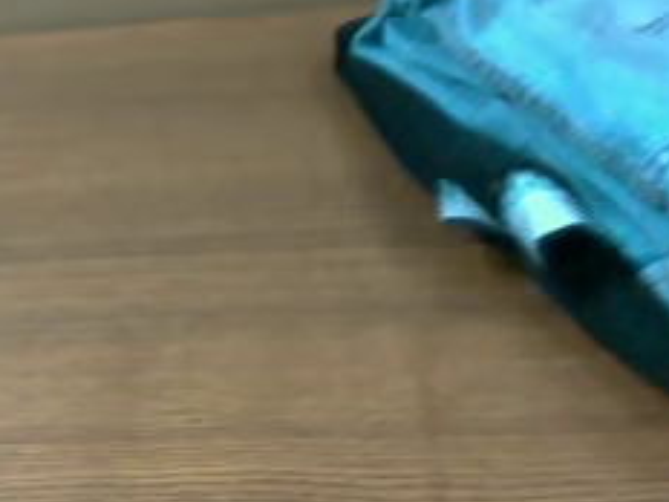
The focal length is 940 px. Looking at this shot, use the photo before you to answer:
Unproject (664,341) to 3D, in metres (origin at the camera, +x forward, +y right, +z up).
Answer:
(0.318, 0.104, -0.029)

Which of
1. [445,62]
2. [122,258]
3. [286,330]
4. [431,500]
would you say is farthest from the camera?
[445,62]

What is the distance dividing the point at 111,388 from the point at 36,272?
0.078 metres

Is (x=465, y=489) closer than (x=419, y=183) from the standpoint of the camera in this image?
Yes

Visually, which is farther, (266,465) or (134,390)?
(134,390)

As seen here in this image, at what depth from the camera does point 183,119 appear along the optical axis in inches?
18.69

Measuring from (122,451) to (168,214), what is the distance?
133 mm

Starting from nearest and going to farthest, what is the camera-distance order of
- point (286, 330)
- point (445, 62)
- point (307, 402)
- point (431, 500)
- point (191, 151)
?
point (431, 500)
point (307, 402)
point (286, 330)
point (445, 62)
point (191, 151)

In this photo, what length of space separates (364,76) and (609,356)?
18.4 centimetres

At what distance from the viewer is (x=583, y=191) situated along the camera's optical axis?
1.127 feet

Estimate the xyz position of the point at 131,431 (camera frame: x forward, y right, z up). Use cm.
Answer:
(31.2, -6.9, -6.1)

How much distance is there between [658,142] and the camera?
0.314 metres

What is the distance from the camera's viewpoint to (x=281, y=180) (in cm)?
42.8

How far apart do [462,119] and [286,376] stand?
0.133 meters

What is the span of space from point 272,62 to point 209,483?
0.289 meters

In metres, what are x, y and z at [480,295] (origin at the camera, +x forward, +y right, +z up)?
(0.367, 0.053, -0.017)

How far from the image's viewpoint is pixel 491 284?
0.373 metres

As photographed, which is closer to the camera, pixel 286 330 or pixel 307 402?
pixel 307 402

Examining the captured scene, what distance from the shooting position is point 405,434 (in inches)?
12.32

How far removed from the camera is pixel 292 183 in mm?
428

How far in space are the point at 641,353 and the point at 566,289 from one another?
0.109ft

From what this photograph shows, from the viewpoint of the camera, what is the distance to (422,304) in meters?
0.362

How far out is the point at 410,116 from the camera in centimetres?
41.8
